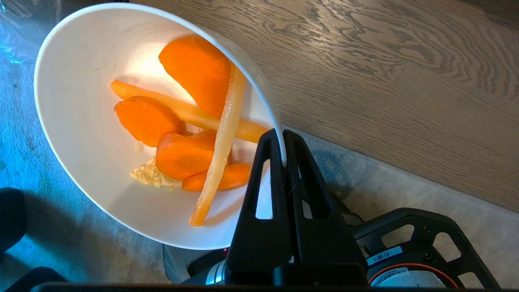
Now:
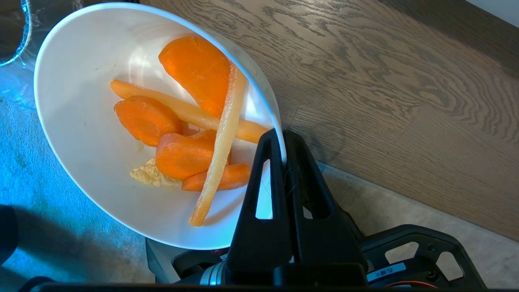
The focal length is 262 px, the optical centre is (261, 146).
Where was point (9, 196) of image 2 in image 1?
[20, 181]
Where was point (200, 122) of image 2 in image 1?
moved
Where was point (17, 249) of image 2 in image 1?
[24, 237]
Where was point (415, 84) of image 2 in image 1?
[393, 41]
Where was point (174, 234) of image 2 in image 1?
moved
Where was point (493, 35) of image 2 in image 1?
out of view
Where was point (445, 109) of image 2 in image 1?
[430, 66]
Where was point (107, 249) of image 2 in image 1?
[104, 237]
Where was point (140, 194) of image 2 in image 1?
moved
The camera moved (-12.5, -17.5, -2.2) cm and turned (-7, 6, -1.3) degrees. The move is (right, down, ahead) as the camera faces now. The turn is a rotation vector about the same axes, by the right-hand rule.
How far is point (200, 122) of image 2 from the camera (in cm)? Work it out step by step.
In image 1: it moved, so can't triangulate
Depth ≈ 14.2 cm
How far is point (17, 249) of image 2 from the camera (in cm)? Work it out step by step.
In image 1: (24, 237)
Lens distortion: small
Corrected for the turn = (24, 237) rotated by (7, -6, 1.3) degrees = (-23, 204)
Shift in y = 204 − 249 = -45 px
Pixels from centre = 204 − 146 = 58 px
Depth = (focal length × move down − pixels from centre × move ahead) ÷ shift = (262 × (-17.5) − 58 × (-2.2)) ÷ (-45) = (-4585 − (-127.6)) ÷ (-45) = -4457.4 ÷ (-45) = 99.1 cm
